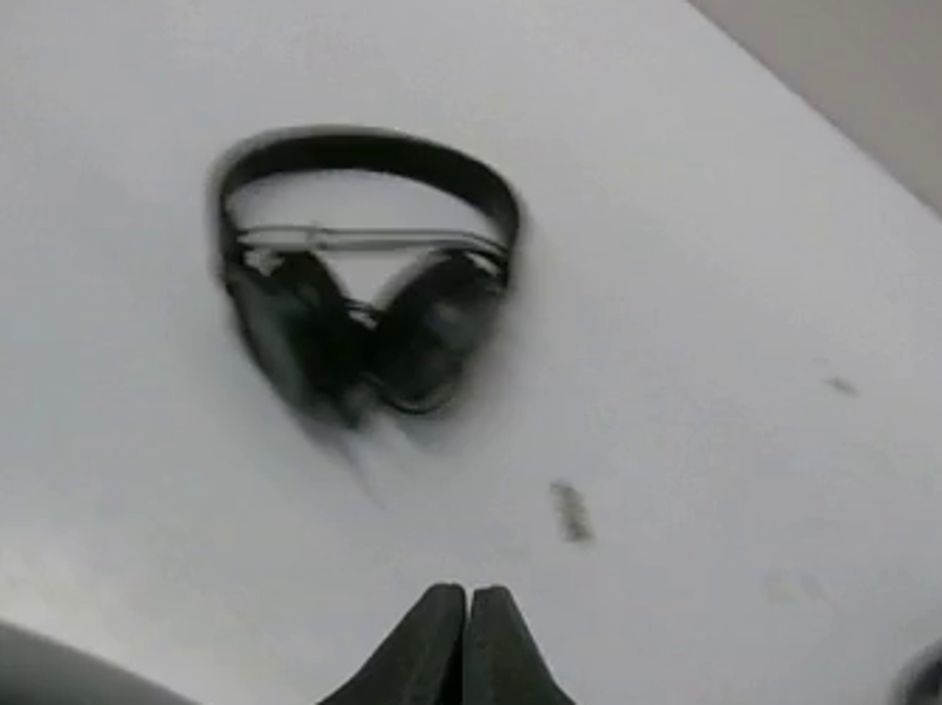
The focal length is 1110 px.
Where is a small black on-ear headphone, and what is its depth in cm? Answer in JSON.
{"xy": [325, 348], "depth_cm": 46.3}
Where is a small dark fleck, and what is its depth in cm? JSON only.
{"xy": [571, 506], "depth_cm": 50.2}
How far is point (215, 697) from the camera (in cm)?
43.2
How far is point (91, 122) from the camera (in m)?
0.56
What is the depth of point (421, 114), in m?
0.60
